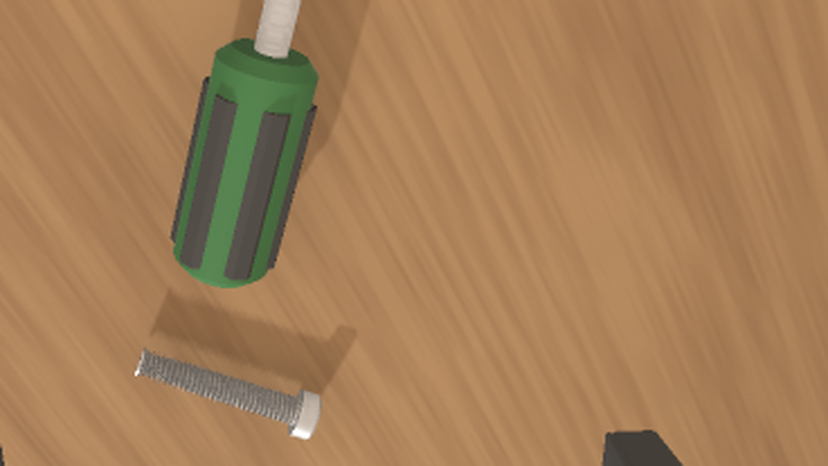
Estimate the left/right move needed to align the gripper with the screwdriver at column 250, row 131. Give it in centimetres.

left: 1.1 centimetres

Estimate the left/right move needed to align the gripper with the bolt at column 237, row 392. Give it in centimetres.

left: 1.7 centimetres

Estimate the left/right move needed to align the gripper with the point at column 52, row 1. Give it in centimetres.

left: 5.8 centimetres

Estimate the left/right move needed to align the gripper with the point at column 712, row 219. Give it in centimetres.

right: 10.7 centimetres

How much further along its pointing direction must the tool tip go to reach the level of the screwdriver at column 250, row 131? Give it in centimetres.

6.2 centimetres

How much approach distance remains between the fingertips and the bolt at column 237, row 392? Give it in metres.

0.081 metres

